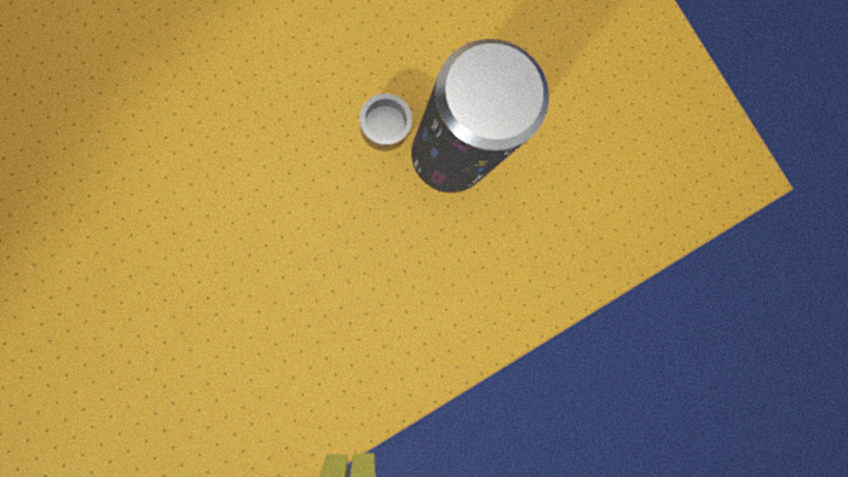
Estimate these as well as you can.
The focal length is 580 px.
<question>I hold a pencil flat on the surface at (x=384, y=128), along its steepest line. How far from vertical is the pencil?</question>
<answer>about 90 deg</answer>
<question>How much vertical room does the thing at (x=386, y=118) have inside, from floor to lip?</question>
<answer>about 0.016 metres</answer>
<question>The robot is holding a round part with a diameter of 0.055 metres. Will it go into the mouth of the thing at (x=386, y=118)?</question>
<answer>no</answer>
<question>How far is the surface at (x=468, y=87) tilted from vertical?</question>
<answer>about 90 deg</answer>
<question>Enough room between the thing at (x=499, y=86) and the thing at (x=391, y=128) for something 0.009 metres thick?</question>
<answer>no</answer>
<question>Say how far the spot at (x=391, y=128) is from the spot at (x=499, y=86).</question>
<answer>about 0.137 metres</answer>
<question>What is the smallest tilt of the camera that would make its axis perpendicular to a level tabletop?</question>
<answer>about 8 deg</answer>
